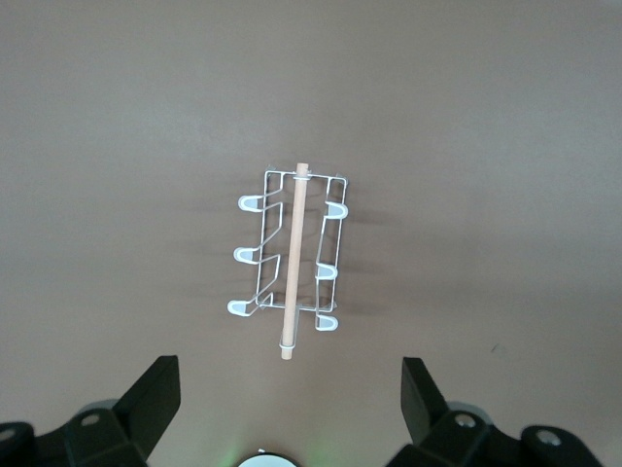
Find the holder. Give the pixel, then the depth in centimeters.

<289, 345>, 48.1 centimetres

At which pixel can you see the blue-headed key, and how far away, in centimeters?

I can't find the blue-headed key in this picture.

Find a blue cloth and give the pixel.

The camera can't see the blue cloth from here.

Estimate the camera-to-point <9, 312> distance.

The camera is 66.7 centimetres from point <9, 312>.

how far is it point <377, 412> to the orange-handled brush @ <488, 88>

There isn't an orange-handled brush in this view.

